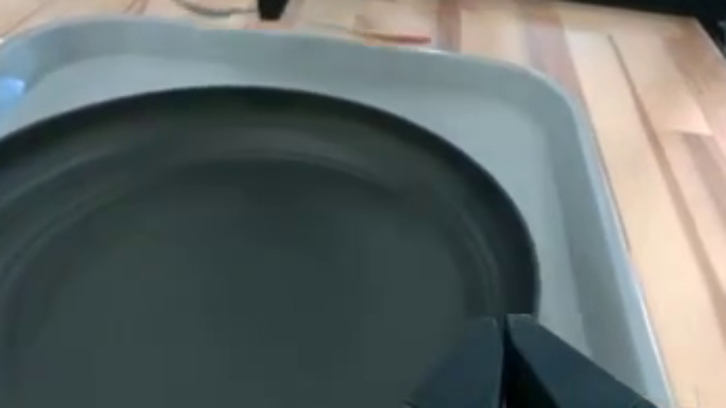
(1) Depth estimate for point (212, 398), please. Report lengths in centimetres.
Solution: Approximately 25.2 cm.
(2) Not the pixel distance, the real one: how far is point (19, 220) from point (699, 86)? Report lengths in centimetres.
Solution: Approximately 46.6 cm.
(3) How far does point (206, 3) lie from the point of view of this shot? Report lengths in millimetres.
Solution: Approximately 559 mm.
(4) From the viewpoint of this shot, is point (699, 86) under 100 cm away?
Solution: Yes.
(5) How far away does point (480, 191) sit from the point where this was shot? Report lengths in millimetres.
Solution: Approximately 319 mm.
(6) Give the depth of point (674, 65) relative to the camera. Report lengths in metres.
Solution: Approximately 0.531 m.
